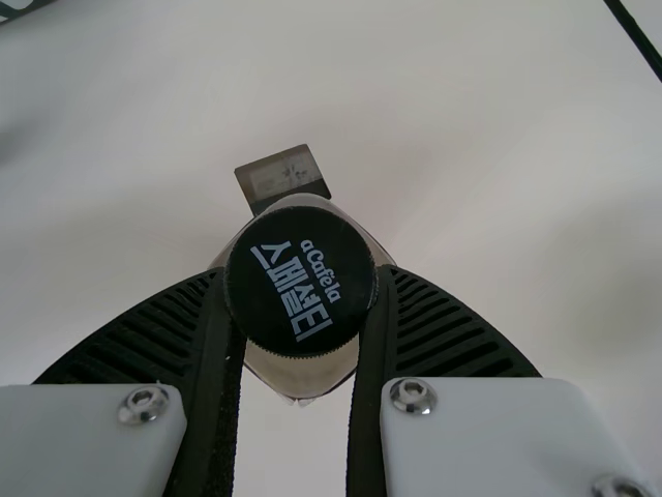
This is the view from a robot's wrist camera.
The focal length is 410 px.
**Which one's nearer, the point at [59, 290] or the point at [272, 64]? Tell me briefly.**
The point at [59, 290] is closer to the camera.

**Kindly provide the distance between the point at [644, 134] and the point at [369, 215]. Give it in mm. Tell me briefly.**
Just about 279 millimetres.

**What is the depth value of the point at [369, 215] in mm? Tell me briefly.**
Close to 314 millimetres.

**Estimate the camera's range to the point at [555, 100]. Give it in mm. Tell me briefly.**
That's 368 millimetres.

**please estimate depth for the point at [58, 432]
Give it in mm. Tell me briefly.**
About 62 millimetres from the camera.

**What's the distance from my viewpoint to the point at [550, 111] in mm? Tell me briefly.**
364 millimetres or so.

